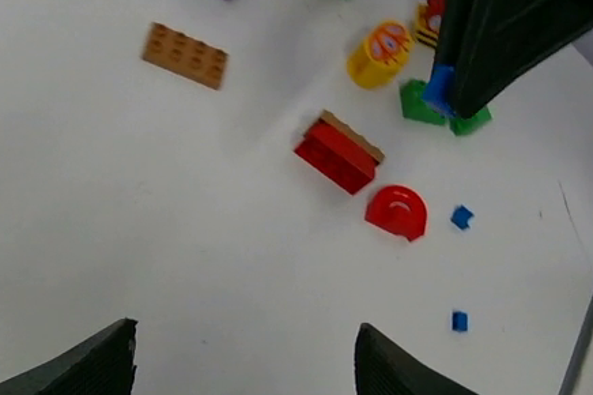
Which side edge of the image is the small blue lego at [463, 214] not nearer to than the red lego at [327, 149], left or right? -> left
Looking at a see-through print of this image from the printed side, is the small blue lego at [463, 214] to the left or right of the red lego at [327, 149]? -> right
